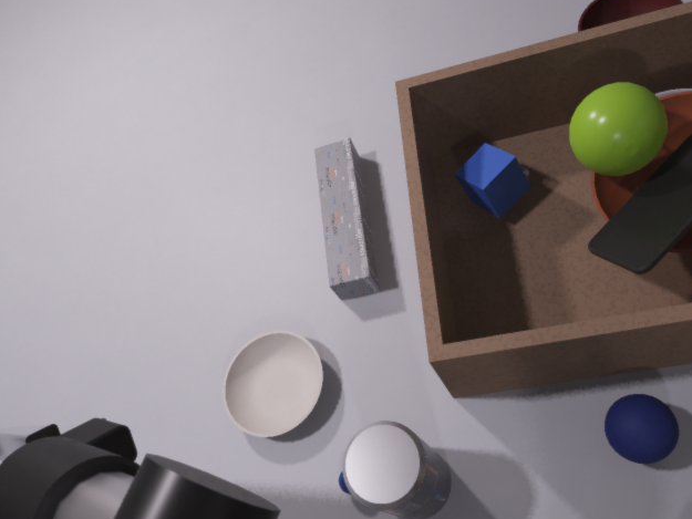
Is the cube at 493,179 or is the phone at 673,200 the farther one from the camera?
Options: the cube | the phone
the cube
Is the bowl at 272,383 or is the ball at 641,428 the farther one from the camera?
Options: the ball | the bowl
the bowl
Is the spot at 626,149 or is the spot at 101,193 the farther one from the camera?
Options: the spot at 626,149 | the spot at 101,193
the spot at 101,193
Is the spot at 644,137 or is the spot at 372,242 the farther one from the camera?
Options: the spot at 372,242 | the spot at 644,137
the spot at 372,242
